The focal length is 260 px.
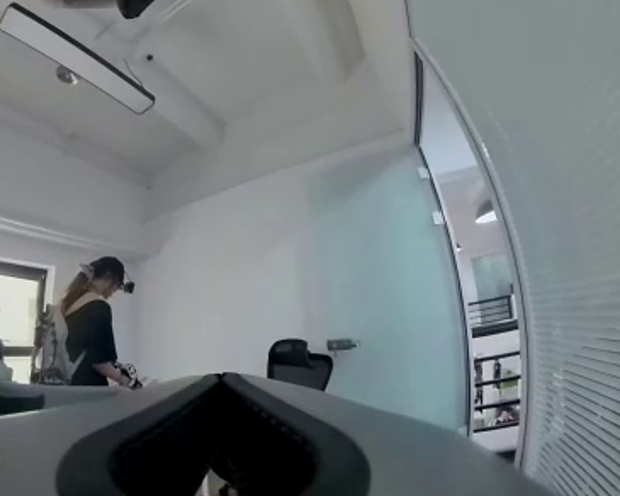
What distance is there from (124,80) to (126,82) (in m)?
0.021

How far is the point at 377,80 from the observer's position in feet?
7.372

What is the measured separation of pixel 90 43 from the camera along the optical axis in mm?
1137

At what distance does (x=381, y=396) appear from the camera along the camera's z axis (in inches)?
66.86

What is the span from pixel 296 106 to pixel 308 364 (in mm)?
2353

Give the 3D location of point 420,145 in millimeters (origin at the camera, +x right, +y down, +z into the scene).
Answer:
(870, -766, 1935)

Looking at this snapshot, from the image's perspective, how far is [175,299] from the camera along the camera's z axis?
237.4 centimetres

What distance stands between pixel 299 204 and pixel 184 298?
4.858 feet

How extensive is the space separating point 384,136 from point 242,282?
5.708 feet

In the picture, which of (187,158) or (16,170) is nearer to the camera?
(16,170)

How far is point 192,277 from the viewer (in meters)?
2.372

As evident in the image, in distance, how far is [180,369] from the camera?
2.171 meters

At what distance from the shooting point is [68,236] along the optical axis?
1.639 m

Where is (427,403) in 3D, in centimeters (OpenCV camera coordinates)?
(84.3, 101.9, 161.3)

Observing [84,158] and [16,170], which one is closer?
[16,170]

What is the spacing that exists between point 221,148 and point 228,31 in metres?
1.222

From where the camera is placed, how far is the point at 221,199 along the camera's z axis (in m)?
2.476

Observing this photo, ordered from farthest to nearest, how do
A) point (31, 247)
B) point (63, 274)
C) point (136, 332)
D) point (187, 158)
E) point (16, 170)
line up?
point (187, 158)
point (136, 332)
point (63, 274)
point (31, 247)
point (16, 170)

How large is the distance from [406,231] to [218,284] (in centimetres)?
165.1

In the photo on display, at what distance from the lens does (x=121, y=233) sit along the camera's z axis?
8.020 ft

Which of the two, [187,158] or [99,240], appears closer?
[99,240]

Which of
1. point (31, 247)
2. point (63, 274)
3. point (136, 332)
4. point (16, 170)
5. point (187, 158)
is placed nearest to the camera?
point (16, 170)

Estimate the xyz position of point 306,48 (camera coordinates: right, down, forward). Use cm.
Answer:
(7.7, -182.7, 206.8)
